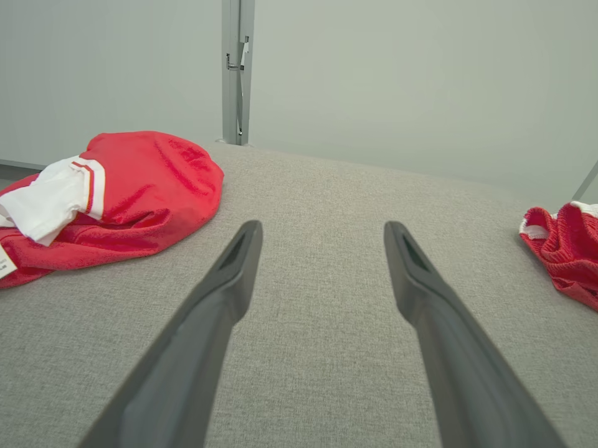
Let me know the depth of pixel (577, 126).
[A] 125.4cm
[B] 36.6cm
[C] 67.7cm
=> [C]
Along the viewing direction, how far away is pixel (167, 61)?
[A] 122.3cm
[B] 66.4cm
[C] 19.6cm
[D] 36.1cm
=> [B]
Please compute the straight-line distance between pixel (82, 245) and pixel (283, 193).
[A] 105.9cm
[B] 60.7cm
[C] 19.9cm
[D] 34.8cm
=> [C]
